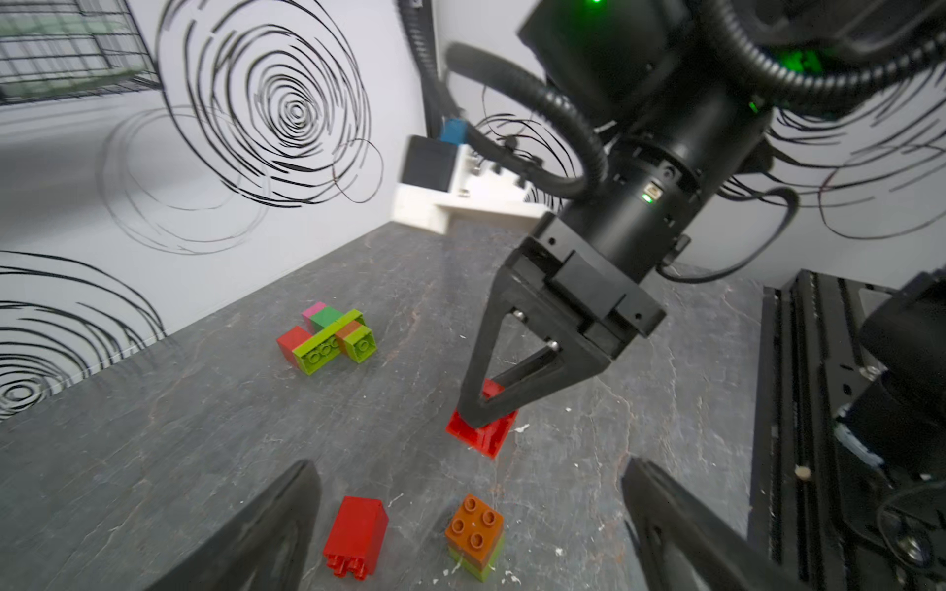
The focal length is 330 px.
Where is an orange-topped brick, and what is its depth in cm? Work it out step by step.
Pixel: (474, 527)
Edge pixels: (451, 521), (496, 550)
Apparent size = sqrt((496 - 451)^2 + (550 - 521)^2) = 54 px
Real size: about 3.7 cm
Distance from the camera = focal length * real size / apparent size = 330 * 3.7 / 54 = 22.6 cm
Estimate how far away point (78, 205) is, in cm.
40.5
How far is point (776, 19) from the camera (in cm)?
12.9
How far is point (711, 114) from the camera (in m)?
0.147
